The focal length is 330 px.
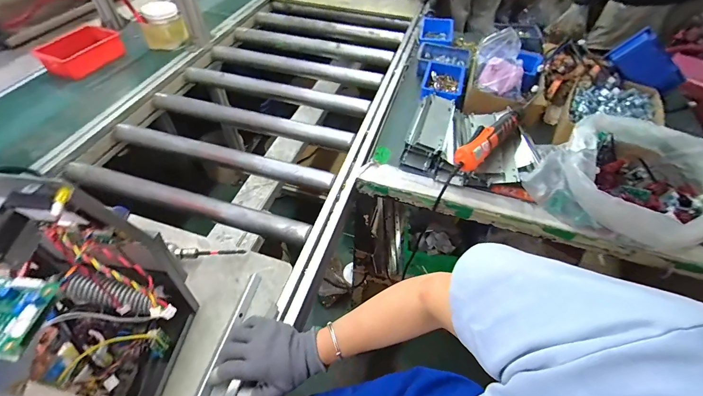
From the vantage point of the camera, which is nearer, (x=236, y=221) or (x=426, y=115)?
(x=236, y=221)

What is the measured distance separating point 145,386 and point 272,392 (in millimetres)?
180

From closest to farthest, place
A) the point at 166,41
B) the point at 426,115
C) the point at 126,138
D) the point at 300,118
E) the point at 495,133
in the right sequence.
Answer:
1. the point at 495,133
2. the point at 426,115
3. the point at 126,138
4. the point at 166,41
5. the point at 300,118

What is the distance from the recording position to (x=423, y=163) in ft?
2.33

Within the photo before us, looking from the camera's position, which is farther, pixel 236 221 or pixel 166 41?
pixel 166 41

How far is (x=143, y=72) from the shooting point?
995mm

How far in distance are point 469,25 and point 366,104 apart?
1.54 metres

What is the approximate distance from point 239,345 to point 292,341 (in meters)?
0.07

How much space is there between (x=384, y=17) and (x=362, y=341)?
1233mm

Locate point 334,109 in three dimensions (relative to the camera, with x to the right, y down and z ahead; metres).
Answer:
(-0.052, -0.262, 0.983)

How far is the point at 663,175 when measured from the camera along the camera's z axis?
0.66 metres

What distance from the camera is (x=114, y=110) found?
846 mm

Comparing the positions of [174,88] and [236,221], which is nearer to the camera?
[236,221]

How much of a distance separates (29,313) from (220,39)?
1129 mm

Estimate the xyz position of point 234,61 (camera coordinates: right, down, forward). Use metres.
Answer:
(-0.409, -0.476, 1.159)

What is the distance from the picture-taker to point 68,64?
91.3 centimetres

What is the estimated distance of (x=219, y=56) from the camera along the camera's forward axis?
1.13m

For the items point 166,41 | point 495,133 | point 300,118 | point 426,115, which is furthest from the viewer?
point 300,118

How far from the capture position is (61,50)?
924 mm

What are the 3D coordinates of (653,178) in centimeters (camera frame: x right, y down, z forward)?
(61.9, -4.0, 67.7)

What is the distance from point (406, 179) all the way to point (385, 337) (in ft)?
1.19

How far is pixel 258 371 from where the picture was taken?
1.421ft

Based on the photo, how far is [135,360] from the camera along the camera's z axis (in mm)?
456
